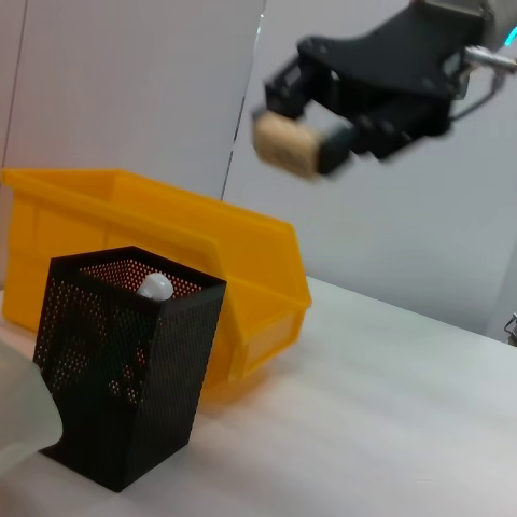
How wide does the pen holder measure? Answer in a sentence.
=> From the image, the width of the pen holder is estimated at 0.097 m.
